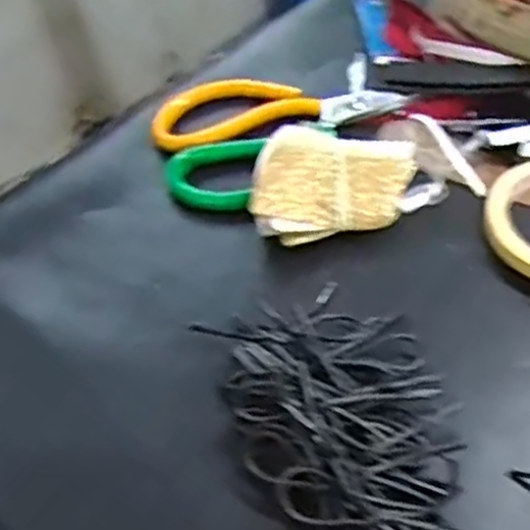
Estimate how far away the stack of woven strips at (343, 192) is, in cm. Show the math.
Edge pixels: (252, 175), (415, 174)
True size ≈ 8.9 cm
Apparent size = √((415 - 252)² + (175 - 174)²) = 163 px
Focal length ≈ 780 px
Distance = focal length × true size / apparent size = 780 × 8.9 / 163 = 42.6 cm
